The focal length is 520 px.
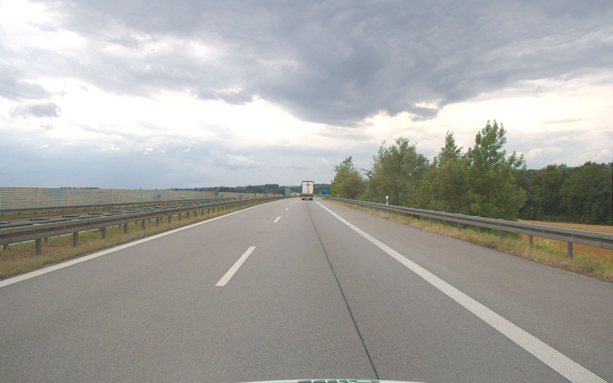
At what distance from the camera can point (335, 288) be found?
26.8 ft

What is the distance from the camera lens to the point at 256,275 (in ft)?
31.0

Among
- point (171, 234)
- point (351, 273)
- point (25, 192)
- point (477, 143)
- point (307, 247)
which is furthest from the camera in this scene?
point (25, 192)

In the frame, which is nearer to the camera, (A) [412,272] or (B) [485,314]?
(B) [485,314]

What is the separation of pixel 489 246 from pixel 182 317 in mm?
10865

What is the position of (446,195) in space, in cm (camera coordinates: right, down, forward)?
(1055, 56, 4031)

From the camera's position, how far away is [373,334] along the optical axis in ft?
18.4

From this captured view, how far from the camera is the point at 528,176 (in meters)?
30.7

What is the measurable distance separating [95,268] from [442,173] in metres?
30.7

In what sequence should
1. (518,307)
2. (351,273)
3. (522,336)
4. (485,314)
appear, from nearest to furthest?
1. (522,336)
2. (485,314)
3. (518,307)
4. (351,273)

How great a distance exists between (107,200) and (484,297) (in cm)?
5417

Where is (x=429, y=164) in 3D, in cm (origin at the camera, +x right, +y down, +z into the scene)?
(1082, -213, 4742)

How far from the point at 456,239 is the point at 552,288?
8790mm

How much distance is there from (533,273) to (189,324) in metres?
6.98

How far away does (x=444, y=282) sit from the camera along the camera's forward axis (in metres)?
8.79

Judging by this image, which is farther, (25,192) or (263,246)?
(25,192)

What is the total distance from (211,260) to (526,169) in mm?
27736

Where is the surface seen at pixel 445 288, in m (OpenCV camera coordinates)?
(2.17, 1.53, 8.32)

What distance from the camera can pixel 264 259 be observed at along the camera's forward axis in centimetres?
1167

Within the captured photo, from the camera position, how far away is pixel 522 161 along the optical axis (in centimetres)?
3421

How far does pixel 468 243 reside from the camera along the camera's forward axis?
51.1 feet

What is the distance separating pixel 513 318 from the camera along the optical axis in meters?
6.38

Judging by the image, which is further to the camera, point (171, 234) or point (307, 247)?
point (171, 234)
